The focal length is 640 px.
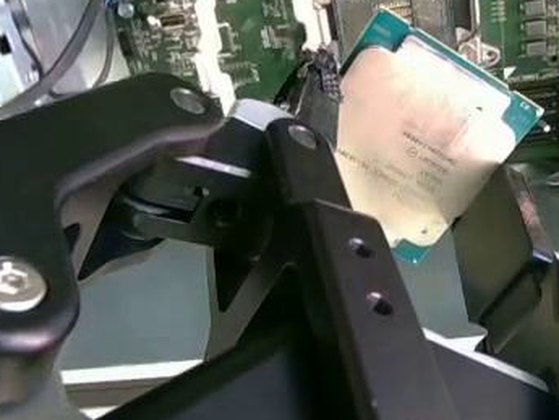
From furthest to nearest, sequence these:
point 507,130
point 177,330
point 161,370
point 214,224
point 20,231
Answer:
point 177,330, point 161,370, point 507,130, point 214,224, point 20,231

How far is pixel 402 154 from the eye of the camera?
152 millimetres

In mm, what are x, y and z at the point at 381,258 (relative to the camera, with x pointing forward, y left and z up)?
(90, -15, -7)

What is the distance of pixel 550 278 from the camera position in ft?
0.392

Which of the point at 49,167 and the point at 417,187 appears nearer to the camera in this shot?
the point at 49,167

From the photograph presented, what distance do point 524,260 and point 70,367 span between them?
0.192 metres

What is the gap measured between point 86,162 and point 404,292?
4.6 cm

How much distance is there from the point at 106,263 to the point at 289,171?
0.105ft

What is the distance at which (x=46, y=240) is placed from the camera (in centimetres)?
7.6

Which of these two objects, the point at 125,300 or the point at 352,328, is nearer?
the point at 352,328

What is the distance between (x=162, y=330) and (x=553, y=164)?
8.71 inches

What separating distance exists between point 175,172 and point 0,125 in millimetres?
27

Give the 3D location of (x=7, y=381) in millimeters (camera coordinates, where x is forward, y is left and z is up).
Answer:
(67, 27, -17)

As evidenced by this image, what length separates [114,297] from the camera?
1.019ft

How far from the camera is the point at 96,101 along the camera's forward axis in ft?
0.329

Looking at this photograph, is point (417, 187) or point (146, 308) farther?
point (146, 308)

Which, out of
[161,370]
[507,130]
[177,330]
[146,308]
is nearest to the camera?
[507,130]

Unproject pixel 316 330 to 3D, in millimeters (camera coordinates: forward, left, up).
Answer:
(81, -5, -15)

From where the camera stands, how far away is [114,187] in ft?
0.316

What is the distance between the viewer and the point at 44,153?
3.43 inches

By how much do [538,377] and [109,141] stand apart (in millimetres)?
76

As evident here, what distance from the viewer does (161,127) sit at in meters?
0.101

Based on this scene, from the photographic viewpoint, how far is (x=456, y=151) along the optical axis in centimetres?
15.0
